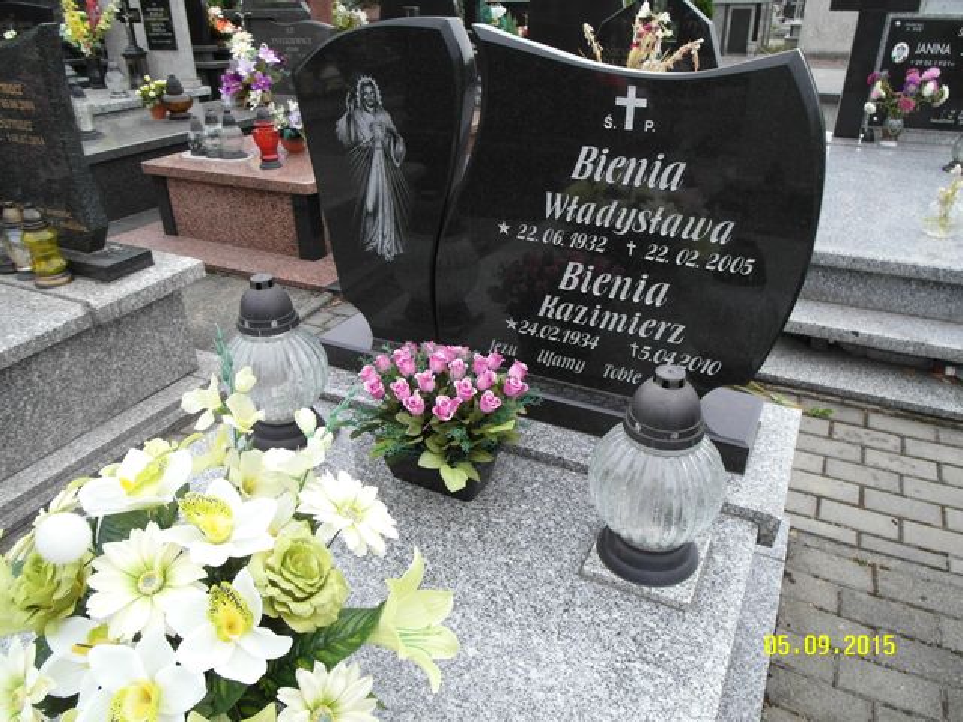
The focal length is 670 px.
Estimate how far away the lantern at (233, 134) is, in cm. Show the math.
Edges: (226, 108), (235, 159)
Actual size ≈ 28.6 cm
Size in the image = sqrt((235 - 226)^2 + (159 - 108)^2) = 52 px
Distance = focal length * actual size / size in the image = 670 * 28.6 / 52 = 368.5 cm
